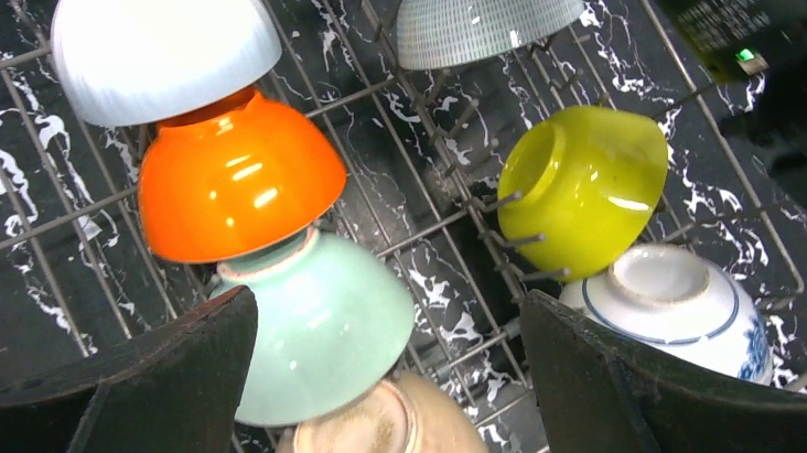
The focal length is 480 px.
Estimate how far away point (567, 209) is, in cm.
25.5
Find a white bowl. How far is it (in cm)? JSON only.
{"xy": [164, 41], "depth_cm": 21.8}
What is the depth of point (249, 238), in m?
0.227
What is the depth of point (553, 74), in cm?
41.3
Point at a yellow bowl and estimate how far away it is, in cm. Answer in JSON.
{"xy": [587, 160], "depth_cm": 25.2}
